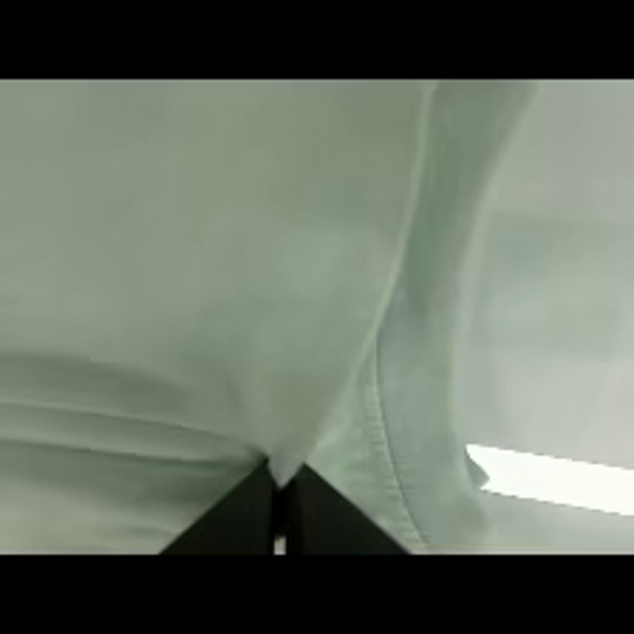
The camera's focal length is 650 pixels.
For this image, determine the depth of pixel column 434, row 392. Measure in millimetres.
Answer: 206 millimetres
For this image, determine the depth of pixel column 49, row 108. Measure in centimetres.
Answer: 18.3 centimetres
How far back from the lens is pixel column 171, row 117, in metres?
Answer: 0.180 metres
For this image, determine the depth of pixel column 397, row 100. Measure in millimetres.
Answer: 169 millimetres
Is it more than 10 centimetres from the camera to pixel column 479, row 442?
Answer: yes
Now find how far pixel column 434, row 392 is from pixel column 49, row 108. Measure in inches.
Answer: 5.6 inches
